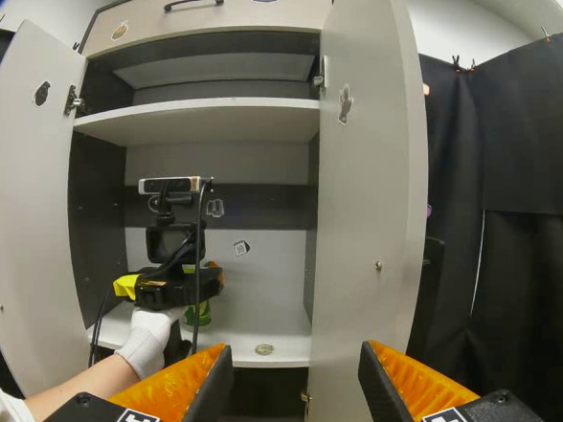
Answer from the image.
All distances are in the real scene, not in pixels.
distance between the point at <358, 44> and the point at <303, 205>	51cm
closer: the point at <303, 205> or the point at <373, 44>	the point at <373, 44>
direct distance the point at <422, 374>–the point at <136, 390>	12cm
